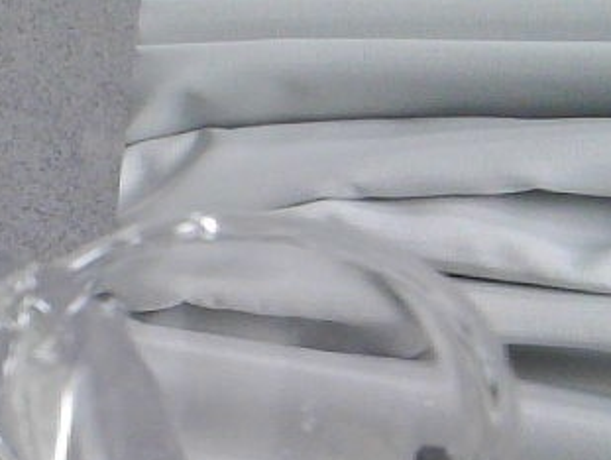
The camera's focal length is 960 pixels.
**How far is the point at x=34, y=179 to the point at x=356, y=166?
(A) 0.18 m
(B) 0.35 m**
(A)

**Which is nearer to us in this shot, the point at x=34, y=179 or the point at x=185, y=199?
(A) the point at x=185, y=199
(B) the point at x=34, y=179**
(B)

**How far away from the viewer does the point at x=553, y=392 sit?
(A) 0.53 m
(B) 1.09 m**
(A)

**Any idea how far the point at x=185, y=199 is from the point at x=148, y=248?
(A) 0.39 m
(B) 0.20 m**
(A)

